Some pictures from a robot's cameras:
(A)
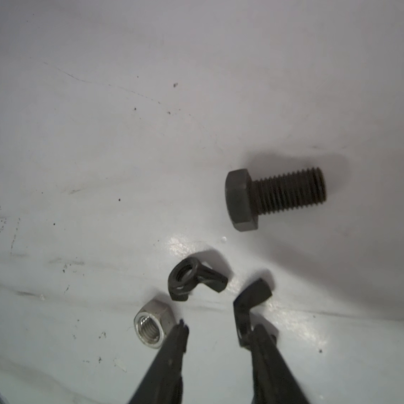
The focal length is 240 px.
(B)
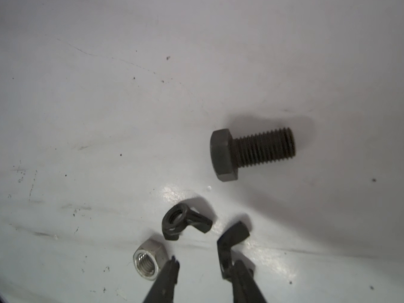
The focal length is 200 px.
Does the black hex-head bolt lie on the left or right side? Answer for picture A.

Right

